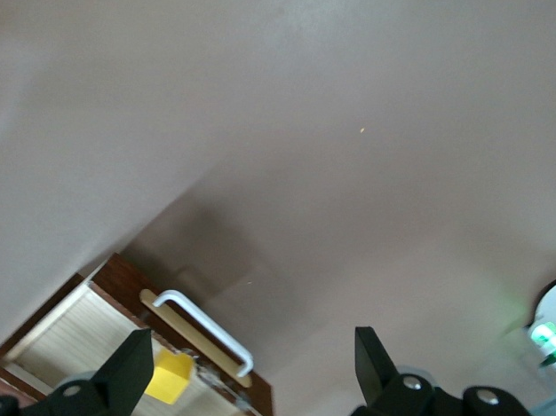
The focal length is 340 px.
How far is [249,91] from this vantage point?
0.497m

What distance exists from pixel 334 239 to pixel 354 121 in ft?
0.643

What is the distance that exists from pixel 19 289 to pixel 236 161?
45.6cm

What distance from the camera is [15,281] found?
59.7 cm

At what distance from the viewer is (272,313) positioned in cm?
63.2

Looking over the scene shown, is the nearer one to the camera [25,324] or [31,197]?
[25,324]

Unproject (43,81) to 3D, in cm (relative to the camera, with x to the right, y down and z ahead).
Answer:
(-33.5, -18.1, 48.6)

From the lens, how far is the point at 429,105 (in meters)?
0.506

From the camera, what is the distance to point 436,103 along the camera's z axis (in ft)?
1.658

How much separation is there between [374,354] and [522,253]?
614 mm

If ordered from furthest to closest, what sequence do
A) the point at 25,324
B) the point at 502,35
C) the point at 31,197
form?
the point at 31,197
the point at 25,324
the point at 502,35

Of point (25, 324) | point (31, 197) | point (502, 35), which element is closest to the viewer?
point (502, 35)

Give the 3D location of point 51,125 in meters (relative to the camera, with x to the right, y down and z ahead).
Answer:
(-0.337, -0.123, 0.508)

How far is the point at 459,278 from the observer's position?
2.004ft

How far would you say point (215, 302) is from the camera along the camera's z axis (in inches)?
24.46

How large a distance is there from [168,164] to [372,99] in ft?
1.060

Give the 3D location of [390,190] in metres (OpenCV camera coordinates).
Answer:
(0.180, -0.028, 0.551)

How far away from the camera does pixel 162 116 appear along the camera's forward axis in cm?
50.7

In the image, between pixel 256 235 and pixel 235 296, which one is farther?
pixel 235 296

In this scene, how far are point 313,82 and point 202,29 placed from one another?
0.169 metres

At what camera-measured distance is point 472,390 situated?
3.91 inches

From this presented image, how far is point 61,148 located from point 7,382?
0.330m

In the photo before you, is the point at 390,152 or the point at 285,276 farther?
the point at 285,276
